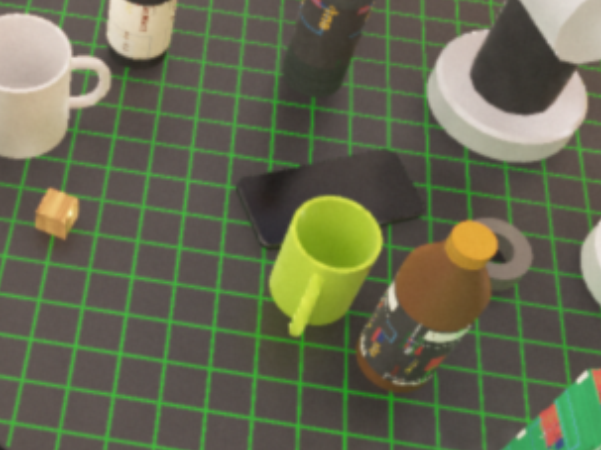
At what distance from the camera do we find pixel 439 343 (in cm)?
76.4

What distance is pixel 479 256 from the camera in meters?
0.701

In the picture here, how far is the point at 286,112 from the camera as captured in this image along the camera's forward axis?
0.970 metres

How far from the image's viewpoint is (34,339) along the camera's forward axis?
0.782m

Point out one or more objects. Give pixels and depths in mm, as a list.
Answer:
- mug (332, 244): 866 mm

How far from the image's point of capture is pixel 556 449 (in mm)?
651

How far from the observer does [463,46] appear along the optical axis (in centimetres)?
101.6
